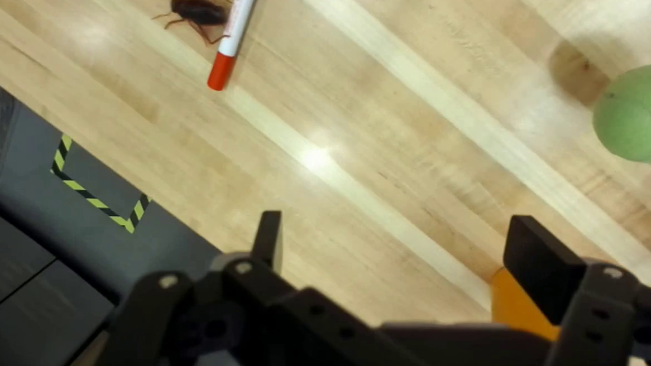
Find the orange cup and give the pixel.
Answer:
(513,307)

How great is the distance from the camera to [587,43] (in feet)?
1.040

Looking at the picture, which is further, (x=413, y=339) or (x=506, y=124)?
(x=506, y=124)

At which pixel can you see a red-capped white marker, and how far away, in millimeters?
[235,29], 363 millimeters

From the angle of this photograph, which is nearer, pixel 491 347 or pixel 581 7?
pixel 491 347

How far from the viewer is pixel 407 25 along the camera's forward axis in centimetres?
34.2

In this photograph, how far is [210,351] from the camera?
0.112 m

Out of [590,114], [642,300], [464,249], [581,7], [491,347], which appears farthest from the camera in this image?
[464,249]

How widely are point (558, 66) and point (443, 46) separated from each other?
9.1 centimetres

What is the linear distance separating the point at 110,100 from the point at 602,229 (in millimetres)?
519

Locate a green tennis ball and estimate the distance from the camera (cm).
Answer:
[639,112], 24.5 cm

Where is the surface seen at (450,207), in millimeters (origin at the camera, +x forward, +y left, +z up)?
(412, -126, -25)

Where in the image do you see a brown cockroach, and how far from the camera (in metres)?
(197, 11), 0.366 metres

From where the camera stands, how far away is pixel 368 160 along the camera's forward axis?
0.409 meters

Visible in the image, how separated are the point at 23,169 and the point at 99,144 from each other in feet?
6.099

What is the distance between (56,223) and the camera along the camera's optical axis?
6.722 feet

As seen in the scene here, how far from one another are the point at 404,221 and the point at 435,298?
0.351ft

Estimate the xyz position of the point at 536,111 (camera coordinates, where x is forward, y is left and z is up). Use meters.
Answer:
(0.349, -0.179, 0.061)

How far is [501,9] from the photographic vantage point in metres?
0.320

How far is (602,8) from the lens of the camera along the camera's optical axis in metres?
0.304

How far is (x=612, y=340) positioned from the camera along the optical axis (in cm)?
8.3
